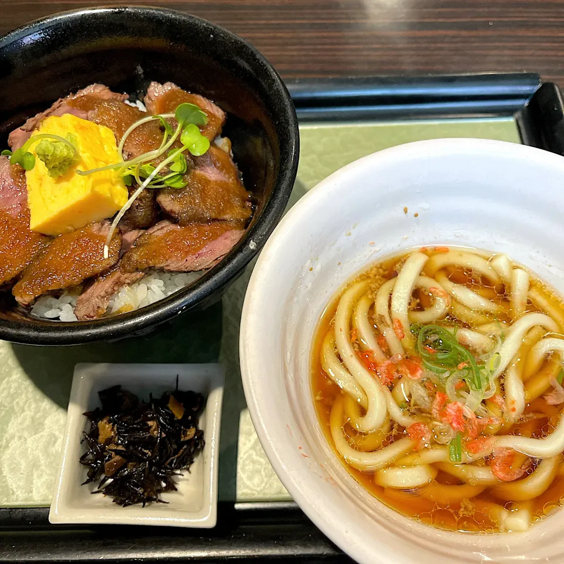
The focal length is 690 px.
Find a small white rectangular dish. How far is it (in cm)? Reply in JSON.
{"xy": [188, 484], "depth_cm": 33.4}
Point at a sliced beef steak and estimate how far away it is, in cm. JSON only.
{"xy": [181, 247], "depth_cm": 34.3}
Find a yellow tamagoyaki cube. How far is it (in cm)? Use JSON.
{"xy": [73, 187], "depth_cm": 33.1}
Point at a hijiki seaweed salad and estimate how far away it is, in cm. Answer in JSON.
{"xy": [141, 443], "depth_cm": 33.7}
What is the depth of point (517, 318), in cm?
33.8
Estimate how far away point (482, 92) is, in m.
0.432
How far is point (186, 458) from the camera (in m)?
0.335
